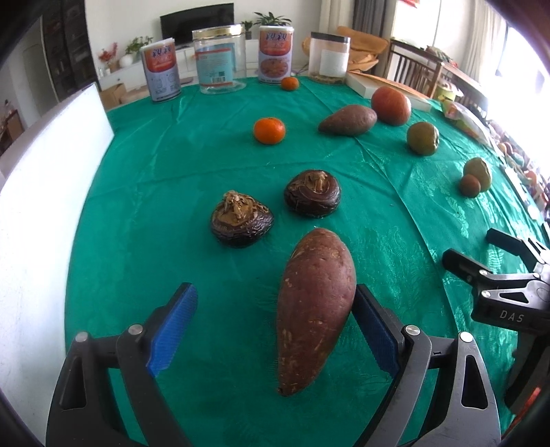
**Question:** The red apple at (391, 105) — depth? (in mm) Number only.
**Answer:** 236

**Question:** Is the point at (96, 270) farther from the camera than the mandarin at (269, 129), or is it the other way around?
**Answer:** mandarin at (269, 129)

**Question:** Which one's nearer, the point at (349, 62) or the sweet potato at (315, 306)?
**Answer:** sweet potato at (315, 306)

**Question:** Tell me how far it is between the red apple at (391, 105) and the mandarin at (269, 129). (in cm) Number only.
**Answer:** 20

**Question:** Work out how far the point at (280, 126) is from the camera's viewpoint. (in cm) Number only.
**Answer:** 20

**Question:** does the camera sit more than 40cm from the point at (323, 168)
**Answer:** no

